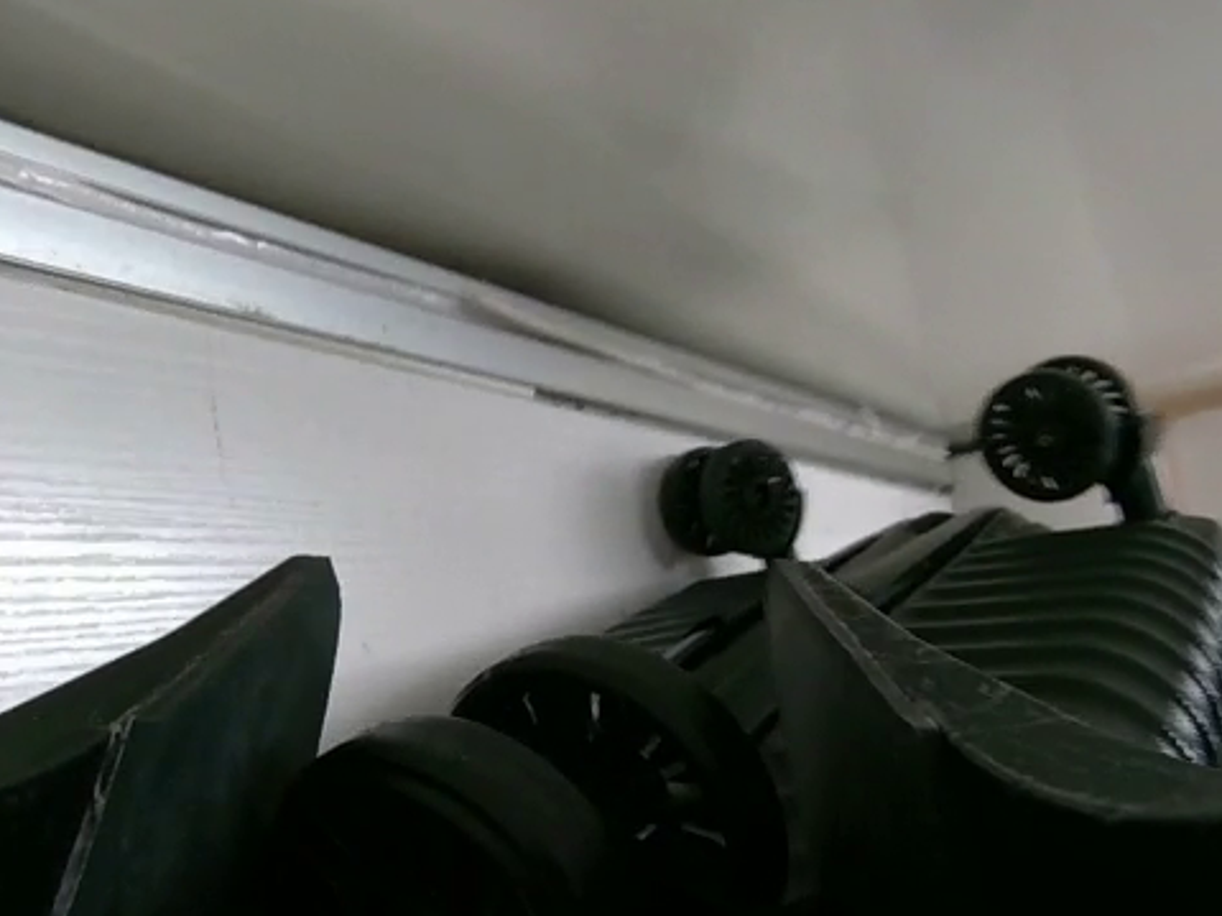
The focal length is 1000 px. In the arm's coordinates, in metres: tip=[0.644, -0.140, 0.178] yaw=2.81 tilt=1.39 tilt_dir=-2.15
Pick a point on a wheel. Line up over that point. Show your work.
Wheel: at (440, 896)
Spot straight below the gripper: (62, 682)
Error right in the picture ≈ -0.037 m, ignoring height (the point only appears right of the landing spot because of the viewpoint)
Error up in the picture ≈ -0.043 m
Picture right, in the arm's axes = (cos(yaw), sin(yaw)) = (cos(2.81), sin(2.81)) = (-0.946, 0.326)
Picture up, in the arm's axes = (-sin(yaw), cos(yaw)) = (-0.326, -0.946)
Move = error right × picture right + error up × picture up = -0.037 × (-0.946, 0.326) + (-0.043) × (-0.326, -0.946) = (0.049, 0.029) m
New position = tip + move = (0.644, -0.140) + (0.049, 0.029) = (0.693, -0.111) m
Length of the move = √(0.049² + 0.029²) = 0.057 m
Lined up before moving (within 0.02 m)? 0.057 ≥ 0.02, so no
